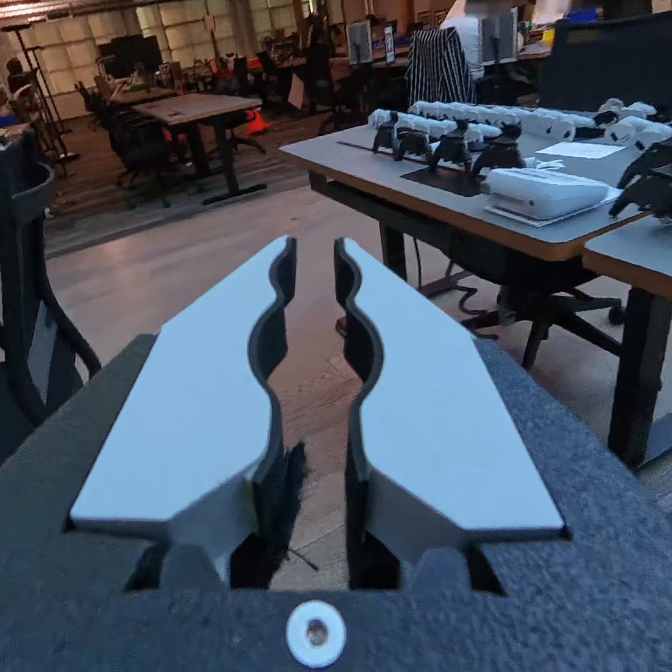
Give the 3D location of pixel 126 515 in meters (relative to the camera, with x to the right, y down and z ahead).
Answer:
(-0.028, 0.023, 0.066)

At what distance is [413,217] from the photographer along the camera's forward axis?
44.76 inches

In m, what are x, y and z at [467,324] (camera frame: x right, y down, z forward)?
(0.467, -0.061, 1.791)

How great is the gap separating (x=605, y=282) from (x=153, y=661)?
2221 mm

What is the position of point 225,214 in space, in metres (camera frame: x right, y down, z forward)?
(-0.848, -0.959, 3.629)

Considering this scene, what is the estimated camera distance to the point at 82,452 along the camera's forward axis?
7.3 centimetres

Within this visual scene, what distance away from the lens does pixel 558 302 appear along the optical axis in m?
1.531

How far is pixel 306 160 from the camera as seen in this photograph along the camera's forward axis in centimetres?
146.0

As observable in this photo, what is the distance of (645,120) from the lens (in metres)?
1.064

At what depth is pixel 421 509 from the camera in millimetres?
69

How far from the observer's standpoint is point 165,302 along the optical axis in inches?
97.83

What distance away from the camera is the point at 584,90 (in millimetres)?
1438

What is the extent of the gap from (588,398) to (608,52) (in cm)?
100.3

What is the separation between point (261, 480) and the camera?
2.83 inches
